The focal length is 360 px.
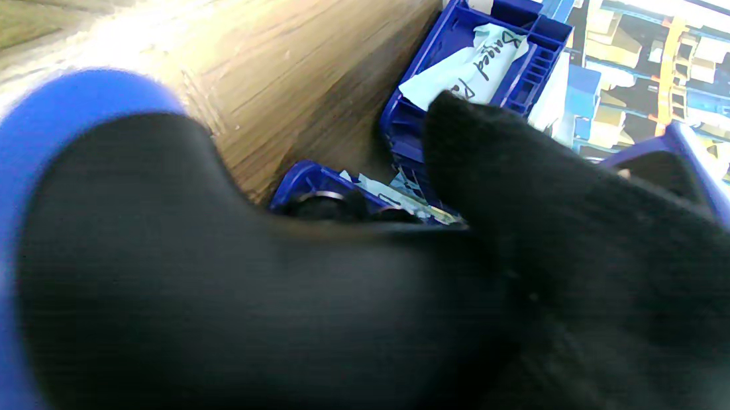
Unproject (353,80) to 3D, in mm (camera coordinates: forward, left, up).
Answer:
(324, 11, 113)

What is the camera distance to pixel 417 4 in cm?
36.2

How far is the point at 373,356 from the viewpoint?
0.216 feet

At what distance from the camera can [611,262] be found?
66 mm

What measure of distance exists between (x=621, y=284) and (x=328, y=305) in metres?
0.052

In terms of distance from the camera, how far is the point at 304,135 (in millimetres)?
296

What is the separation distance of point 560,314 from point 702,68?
105.9 cm

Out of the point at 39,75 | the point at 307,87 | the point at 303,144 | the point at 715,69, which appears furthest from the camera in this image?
the point at 715,69

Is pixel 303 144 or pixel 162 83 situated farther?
pixel 303 144

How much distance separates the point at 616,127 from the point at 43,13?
0.864 metres

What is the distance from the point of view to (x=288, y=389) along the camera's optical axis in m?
0.062

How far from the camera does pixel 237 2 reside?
17.9cm

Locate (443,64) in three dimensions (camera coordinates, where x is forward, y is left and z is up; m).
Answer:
(0.398, -0.086, 0.156)

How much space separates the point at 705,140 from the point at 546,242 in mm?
877

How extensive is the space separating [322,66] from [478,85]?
0.636ft

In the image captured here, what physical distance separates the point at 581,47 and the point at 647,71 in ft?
0.491

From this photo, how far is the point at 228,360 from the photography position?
6.2 centimetres

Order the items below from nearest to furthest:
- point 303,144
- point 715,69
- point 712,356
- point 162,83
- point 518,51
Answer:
1. point 712,356
2. point 162,83
3. point 303,144
4. point 518,51
5. point 715,69

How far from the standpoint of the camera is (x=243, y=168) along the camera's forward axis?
247mm

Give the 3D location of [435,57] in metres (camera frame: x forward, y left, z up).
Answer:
(0.404, -0.079, 0.166)

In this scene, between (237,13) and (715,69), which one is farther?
(715,69)

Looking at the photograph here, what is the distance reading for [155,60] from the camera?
0.513ft

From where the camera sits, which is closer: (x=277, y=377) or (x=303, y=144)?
(x=277, y=377)
